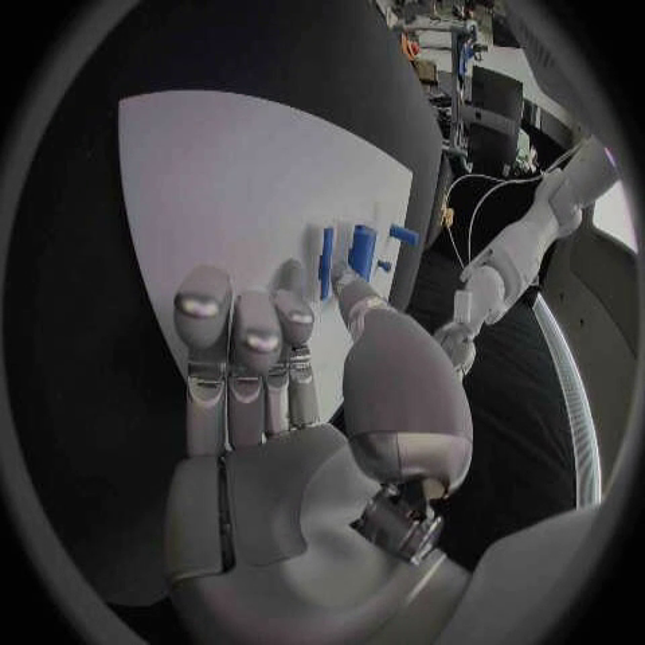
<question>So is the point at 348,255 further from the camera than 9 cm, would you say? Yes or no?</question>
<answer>Yes.</answer>
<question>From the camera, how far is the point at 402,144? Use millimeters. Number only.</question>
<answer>205</answer>
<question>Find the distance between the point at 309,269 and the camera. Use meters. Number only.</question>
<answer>0.152</answer>
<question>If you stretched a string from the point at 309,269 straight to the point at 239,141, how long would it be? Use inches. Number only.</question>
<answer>3.8</answer>
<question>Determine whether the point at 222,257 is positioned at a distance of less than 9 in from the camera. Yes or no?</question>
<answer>Yes.</answer>
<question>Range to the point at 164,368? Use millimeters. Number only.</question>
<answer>87</answer>
